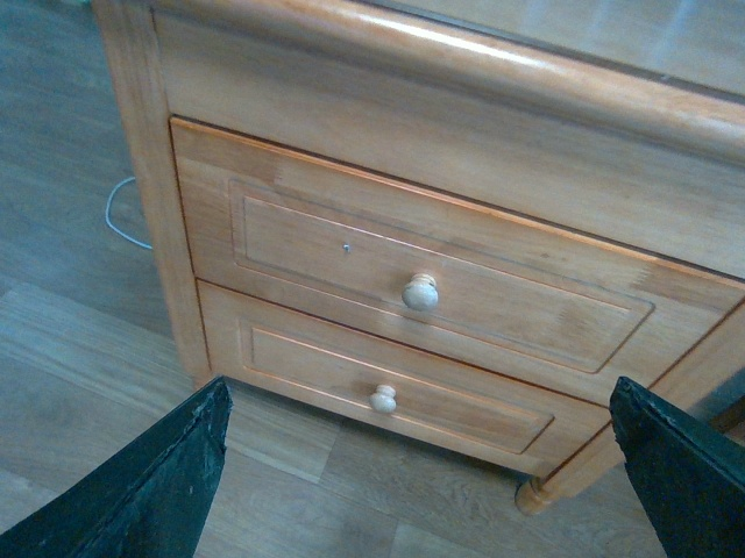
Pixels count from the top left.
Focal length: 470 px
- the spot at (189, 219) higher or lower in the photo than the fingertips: higher
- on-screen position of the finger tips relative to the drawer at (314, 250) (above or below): below
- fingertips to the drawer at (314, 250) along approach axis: 23 cm
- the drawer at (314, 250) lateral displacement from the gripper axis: 5 cm to the left
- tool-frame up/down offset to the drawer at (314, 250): 8 cm down
